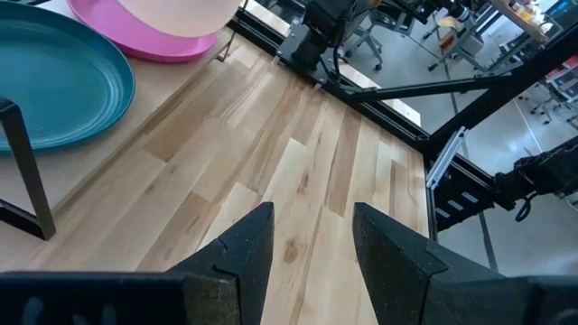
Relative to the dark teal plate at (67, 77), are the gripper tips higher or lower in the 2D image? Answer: Lower.
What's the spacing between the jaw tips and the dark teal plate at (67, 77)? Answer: Roughly 33.7 cm.
